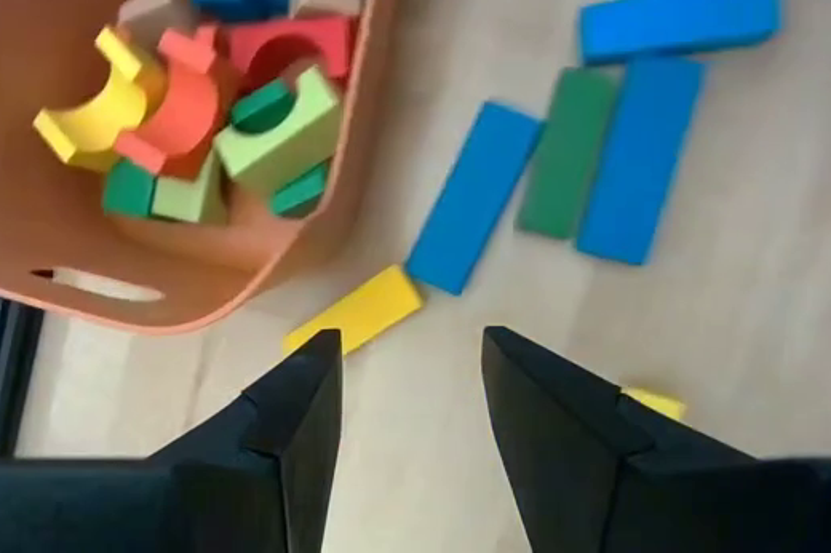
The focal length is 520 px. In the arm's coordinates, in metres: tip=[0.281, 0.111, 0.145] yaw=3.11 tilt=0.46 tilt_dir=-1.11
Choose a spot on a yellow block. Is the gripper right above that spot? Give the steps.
Yellow block: pixel (352, 312)
Going straight down, the gripper lands at: (457, 324)
Offset right in the picture: about -0.051 m
Offset up in the picture: about 0.006 m
Picture right, in the arm's axes = (cos(yaw), sin(yaw)) = (cos(3.11), sin(3.11)) = (-1.000, 0.032)
Picture up, in the arm's axes = (-sin(yaw), cos(yaw)) = (-0.032, -1.000)
Move = offset right * picture right + offset up * picture up = -0.051 * (-1.000, 0.032) + 0.006 * (-0.032, -1.000) = (0.051, -0.008) m
Goal = tip + move = (0.281, 0.111) + (0.051, -0.008) = (0.332, 0.103) m
Distance to move = sqrt(0.051^2 + (-0.008)^2) = 0.052 m
Lined up (within 0.02 m)? 0.052 >= 0.02, so no
